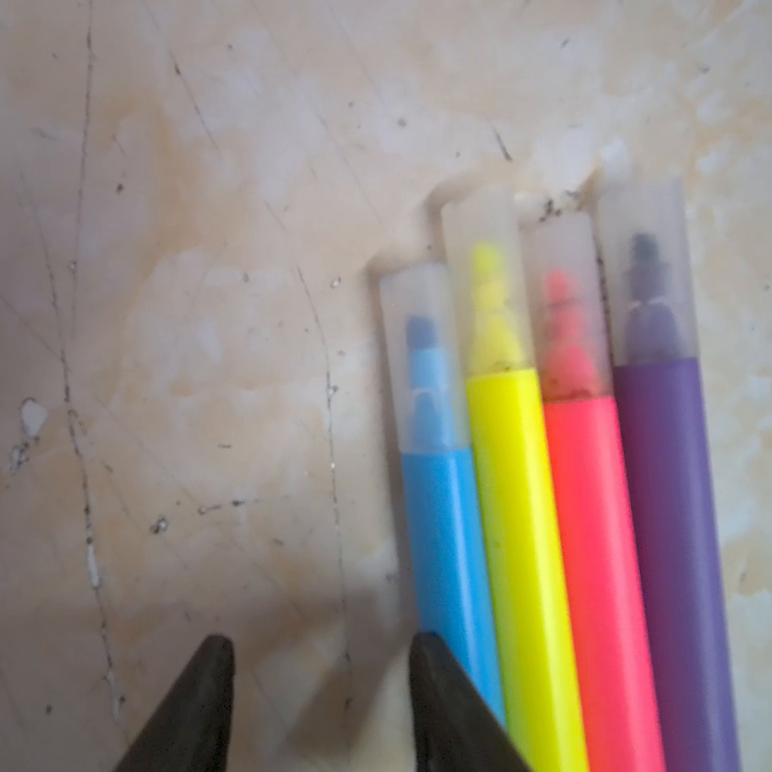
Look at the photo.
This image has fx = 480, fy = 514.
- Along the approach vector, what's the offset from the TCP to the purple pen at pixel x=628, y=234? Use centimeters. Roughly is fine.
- 5 cm
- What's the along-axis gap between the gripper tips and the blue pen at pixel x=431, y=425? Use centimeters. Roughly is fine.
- 2 cm
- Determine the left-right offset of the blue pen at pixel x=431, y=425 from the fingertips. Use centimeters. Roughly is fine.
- right by 2 cm
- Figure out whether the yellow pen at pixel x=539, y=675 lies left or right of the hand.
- right
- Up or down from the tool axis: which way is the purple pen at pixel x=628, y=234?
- up
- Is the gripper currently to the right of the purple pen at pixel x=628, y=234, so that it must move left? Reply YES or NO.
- NO
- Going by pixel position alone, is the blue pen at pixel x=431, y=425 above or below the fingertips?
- above
